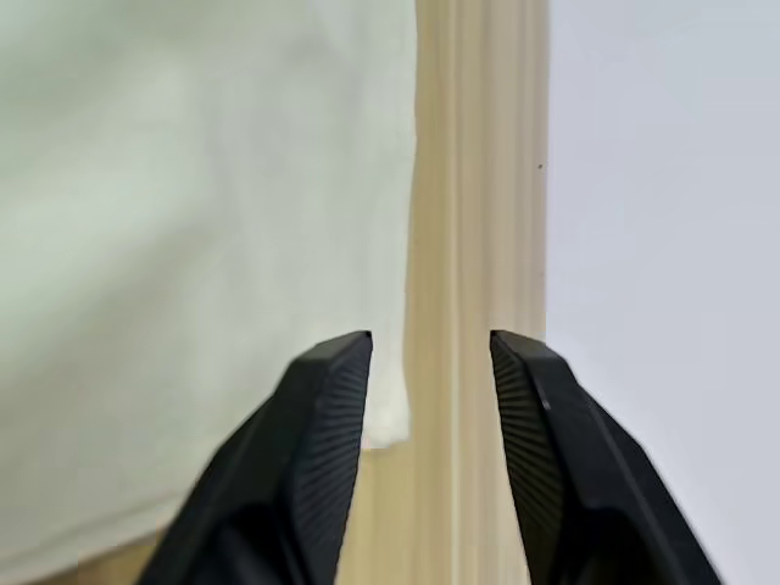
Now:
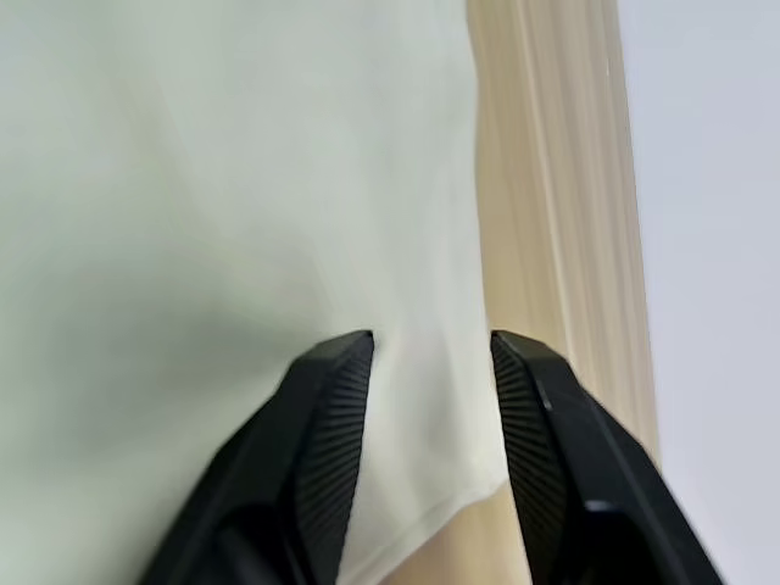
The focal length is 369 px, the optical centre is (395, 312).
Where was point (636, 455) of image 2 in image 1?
on the gripper
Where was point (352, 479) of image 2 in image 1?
on the gripper
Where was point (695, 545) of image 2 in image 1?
on the gripper
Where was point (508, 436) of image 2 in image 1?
on the gripper
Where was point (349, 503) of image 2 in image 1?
on the gripper
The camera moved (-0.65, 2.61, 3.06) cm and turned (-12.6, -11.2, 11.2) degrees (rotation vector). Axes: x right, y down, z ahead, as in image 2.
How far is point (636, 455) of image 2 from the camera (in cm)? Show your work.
In image 1: it moves with the camera, so can't triangulate
Depth: about 5.9 cm
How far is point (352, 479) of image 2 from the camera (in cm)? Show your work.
In image 1: it moves with the camera, so can't triangulate
Depth: about 7.1 cm
